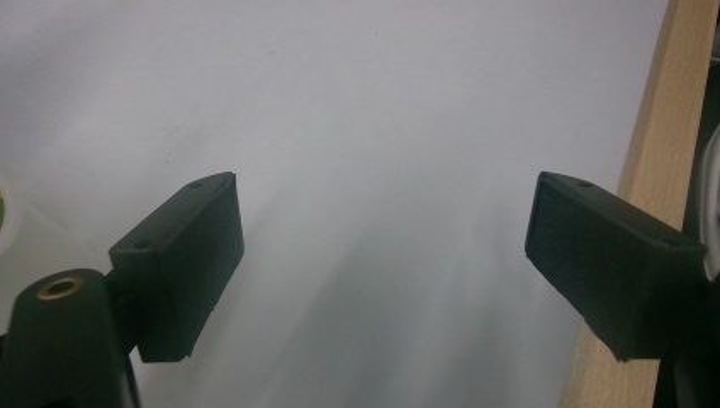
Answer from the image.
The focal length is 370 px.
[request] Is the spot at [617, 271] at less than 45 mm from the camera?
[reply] No.
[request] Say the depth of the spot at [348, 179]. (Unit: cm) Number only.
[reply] 14.8
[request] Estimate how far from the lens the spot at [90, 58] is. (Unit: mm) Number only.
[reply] 212
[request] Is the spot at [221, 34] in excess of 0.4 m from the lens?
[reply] No.
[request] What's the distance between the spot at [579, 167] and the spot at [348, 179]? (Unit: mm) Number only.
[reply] 89
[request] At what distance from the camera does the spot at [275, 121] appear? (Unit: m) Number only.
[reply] 0.169
